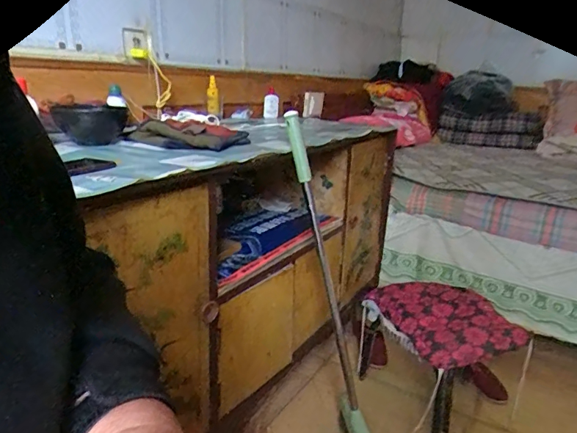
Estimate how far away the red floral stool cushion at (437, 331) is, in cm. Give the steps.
Opposite edges: (364, 298), (530, 338)
True size: about 48.9 cm
Size in pixels = sqrt((530 - 364)^2 + (338 - 298)^2) = 171 px
Focal length: about 440 px
Depth = focal length * true size / size in pixels = 440 * 48.9 / 171 = 125.8 cm
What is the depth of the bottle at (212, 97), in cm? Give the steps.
Opposite edges: (212, 74), (213, 115)
True size: about 13.4 cm
Size in pixels = sqrt((213 - 212)^2 + (115 - 74)^2) = 41 px
Depth = focal length * true size / size in pixels = 440 * 13.4 / 41 = 143.8 cm
